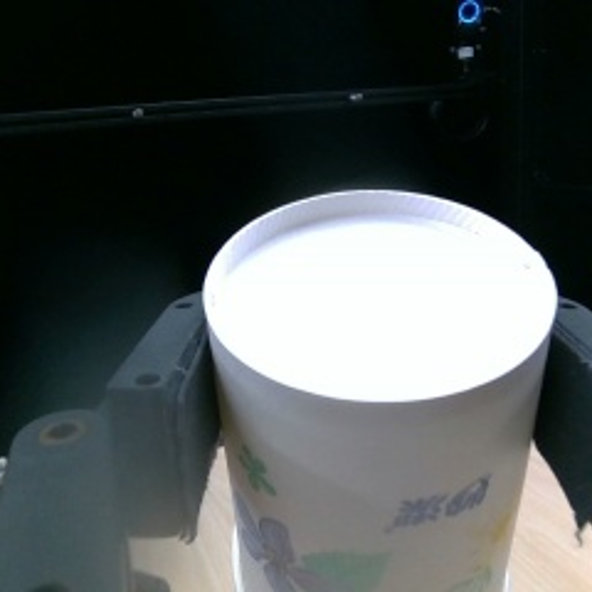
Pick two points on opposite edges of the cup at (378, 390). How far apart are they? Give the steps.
True size ≈ 4.7 cm
Edge pixels: (218, 390), (538, 390)
Size in pixels = 538 - 218 = 320 px
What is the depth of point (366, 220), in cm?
10.6
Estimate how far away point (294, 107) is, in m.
1.25
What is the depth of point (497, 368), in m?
0.07
